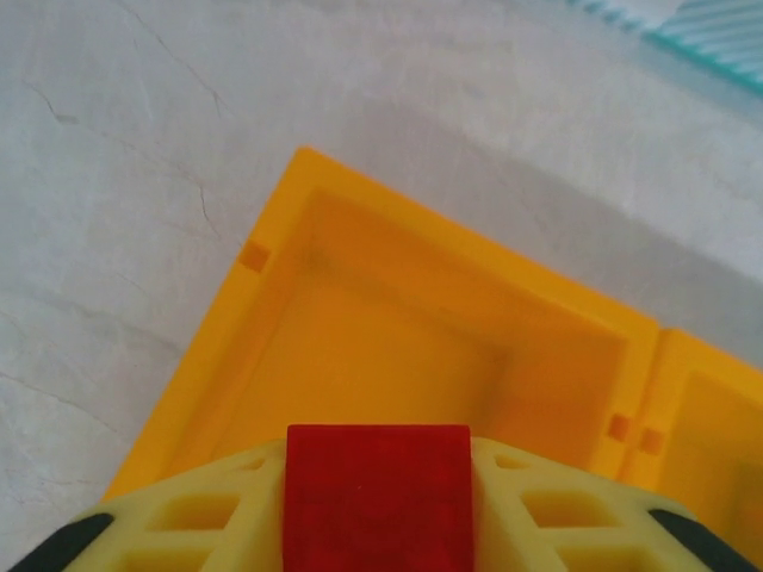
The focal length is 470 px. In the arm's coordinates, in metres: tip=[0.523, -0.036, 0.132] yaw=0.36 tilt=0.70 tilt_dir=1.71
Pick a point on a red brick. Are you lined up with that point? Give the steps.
Red brick: at (378, 493)
Spot straight below the gripper: (378, 464)
Error right in the image ≈ -0.004 m
Error up in the image ≈ -0.002 m
Image right, in the arm's axes = (cos(yaw), sin(yaw)) = (cos(0.36), sin(0.36)) = (0.936, 0.352)
Image up, in the arm's axes = (-sin(yaw), cos(yaw)) = (-0.352, 0.936)
Move = error right × image right + error up × image up = -0.004 × (0.936, 0.352) + (-0.002) × (-0.352, 0.936) = (-0.003, -0.003) m
New position = tip + move = (0.523, -0.036) + (-0.003, -0.003) = (0.520, -0.039) m
Length of the move = √((-0.003)² + (-0.003)²) = 0.004 m
Lined up (within 0.02 m)? 0.004 < 0.02, so yes
